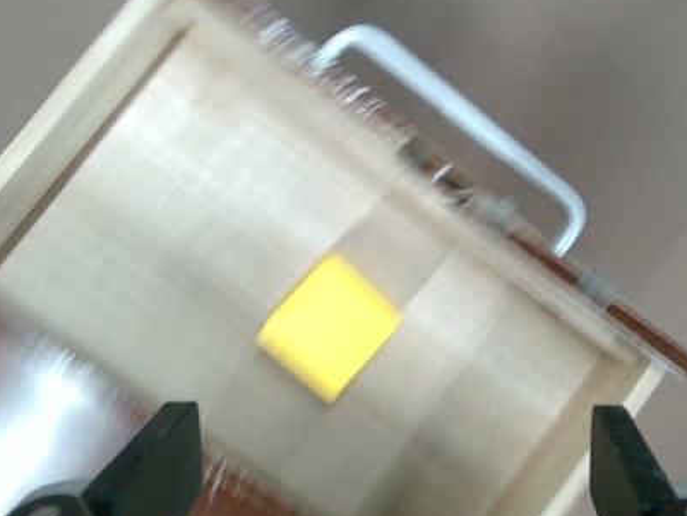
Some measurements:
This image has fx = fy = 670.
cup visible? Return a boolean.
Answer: false
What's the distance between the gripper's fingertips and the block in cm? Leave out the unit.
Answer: 16.3
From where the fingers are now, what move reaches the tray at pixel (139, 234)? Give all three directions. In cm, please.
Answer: left 13.6, up 2.6 and forward 16.4
